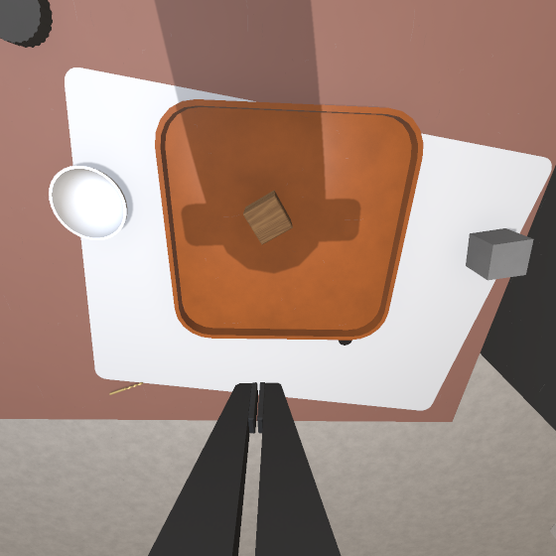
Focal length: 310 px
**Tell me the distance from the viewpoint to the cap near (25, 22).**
280 mm

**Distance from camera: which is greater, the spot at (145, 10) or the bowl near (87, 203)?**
the bowl near (87, 203)

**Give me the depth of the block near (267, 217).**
334 mm

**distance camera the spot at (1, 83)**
314 mm

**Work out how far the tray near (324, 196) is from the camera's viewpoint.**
366 mm

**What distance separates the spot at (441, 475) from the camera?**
1811 mm

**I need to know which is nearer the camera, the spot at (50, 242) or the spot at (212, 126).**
the spot at (212, 126)

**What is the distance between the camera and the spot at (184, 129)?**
331 mm

